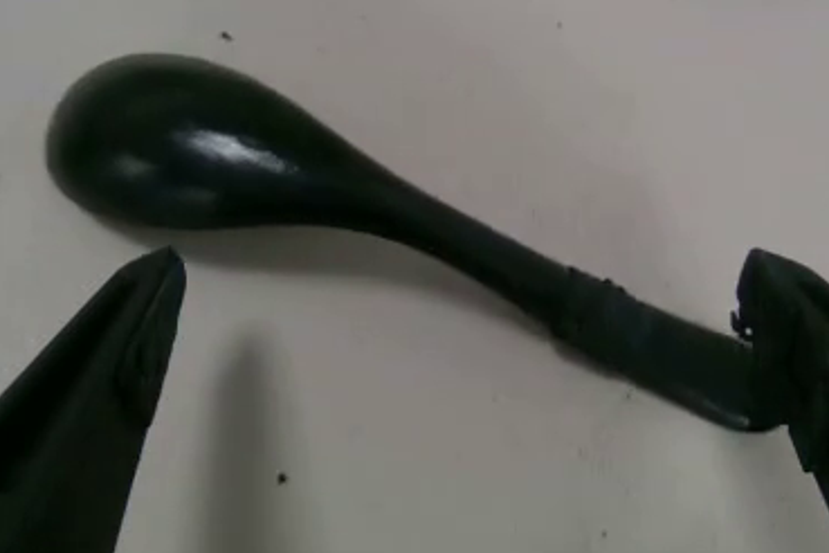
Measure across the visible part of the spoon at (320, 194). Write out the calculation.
Physical size ≈ 12.4 cm
Edges: (59, 106), (664, 310)
Size in pixels = sqrt((664 - 59)^2 + (310 - 106)^2) = 638 px
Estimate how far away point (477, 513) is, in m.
0.134
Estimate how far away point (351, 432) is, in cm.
13.6
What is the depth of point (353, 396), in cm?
13.8
